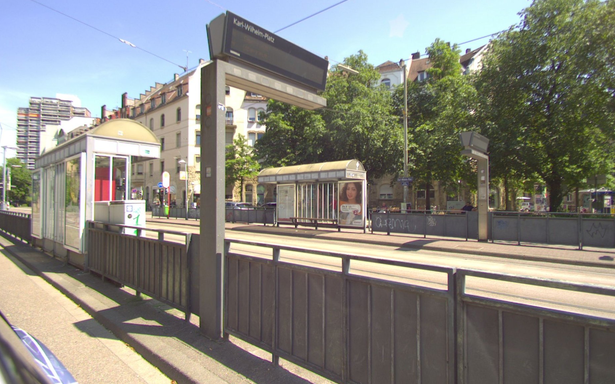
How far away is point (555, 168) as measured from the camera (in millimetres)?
17238

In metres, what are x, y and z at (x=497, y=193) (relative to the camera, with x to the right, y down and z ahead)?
(23.29, 0.16, 40.75)

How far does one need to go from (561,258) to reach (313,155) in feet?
68.5

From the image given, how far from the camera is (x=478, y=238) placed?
10584 mm

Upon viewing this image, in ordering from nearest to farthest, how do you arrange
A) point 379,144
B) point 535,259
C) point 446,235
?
point 535,259, point 446,235, point 379,144

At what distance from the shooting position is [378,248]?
10.3 m

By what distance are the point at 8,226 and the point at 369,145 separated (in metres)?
19.9

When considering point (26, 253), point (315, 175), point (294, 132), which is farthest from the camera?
point (294, 132)

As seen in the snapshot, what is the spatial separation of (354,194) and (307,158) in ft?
45.8

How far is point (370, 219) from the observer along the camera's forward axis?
13.2m

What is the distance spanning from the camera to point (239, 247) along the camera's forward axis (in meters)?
10.6

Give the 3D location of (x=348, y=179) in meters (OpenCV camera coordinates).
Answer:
(1.73, -0.52, 14.02)

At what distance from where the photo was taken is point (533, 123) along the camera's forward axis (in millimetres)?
17108

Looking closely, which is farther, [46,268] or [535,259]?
[535,259]

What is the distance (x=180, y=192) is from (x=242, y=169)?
10.3 meters

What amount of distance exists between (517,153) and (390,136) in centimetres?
743

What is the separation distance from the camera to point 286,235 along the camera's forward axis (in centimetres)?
1380

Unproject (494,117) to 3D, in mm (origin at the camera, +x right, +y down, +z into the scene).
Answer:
(10536, -4084, 18732)

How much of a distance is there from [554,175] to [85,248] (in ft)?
72.7

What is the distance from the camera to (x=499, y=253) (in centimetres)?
855

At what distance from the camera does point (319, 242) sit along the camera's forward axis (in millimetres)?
11941

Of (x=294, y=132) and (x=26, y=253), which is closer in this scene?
(x=26, y=253)

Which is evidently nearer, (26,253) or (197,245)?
(26,253)
